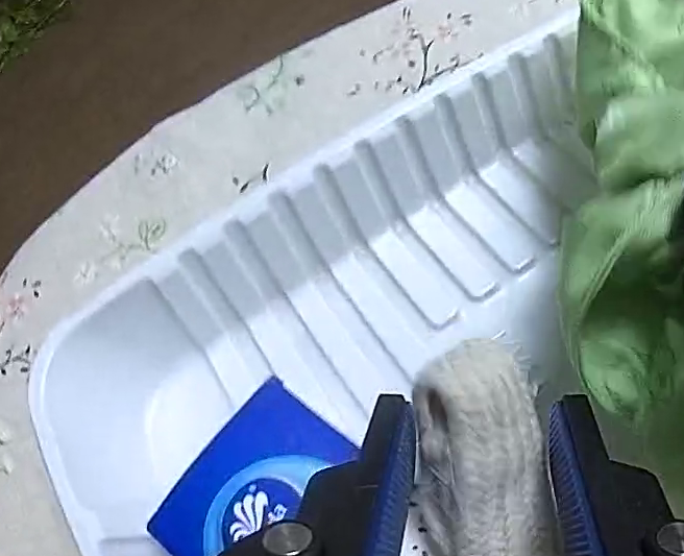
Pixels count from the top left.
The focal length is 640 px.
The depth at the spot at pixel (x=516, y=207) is 196 mm.
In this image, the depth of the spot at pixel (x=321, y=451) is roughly 147 mm.
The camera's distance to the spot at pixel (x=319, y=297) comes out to 196 mm.
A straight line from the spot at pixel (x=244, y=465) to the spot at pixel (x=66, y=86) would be 1131 mm long.
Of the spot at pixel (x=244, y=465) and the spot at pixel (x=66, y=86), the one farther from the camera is the spot at pixel (x=66, y=86).
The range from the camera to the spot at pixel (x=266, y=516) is 140 mm.
